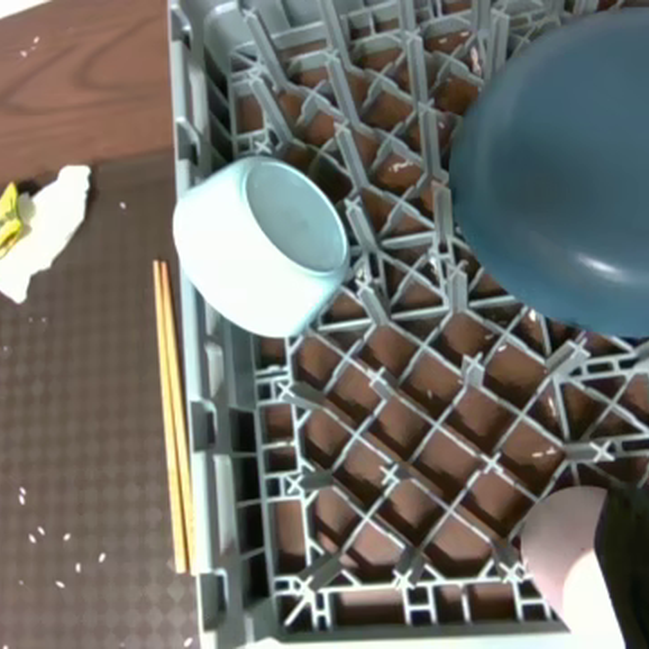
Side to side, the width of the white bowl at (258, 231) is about 0.102 metres.
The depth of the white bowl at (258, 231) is 0.330 metres.
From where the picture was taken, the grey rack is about 0.447 metres away.
